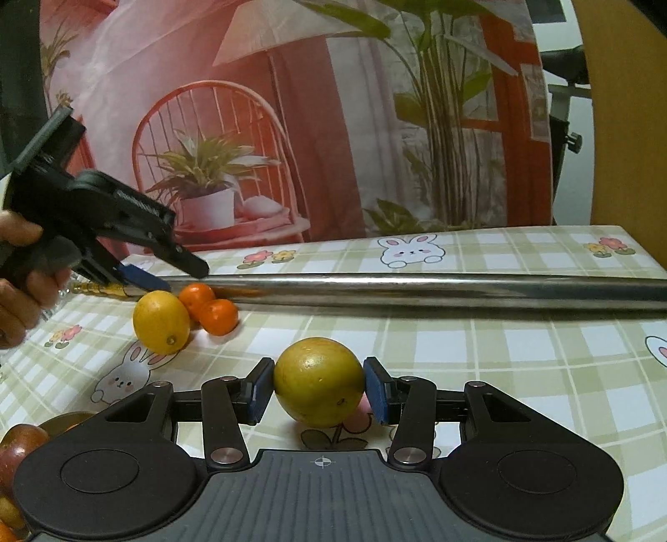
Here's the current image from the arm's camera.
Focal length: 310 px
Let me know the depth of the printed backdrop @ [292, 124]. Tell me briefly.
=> Maybe 51.7 cm.
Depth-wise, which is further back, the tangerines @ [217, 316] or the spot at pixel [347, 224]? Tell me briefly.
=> That's the spot at pixel [347, 224].
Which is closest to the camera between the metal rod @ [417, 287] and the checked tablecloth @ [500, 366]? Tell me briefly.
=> the checked tablecloth
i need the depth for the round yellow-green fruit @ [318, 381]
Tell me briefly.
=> It's roughly 12.4 cm from the lens.
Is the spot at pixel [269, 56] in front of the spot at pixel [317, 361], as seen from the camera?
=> Nope.
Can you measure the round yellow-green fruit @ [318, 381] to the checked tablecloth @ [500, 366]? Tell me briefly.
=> That's roughly 12.4 cm.
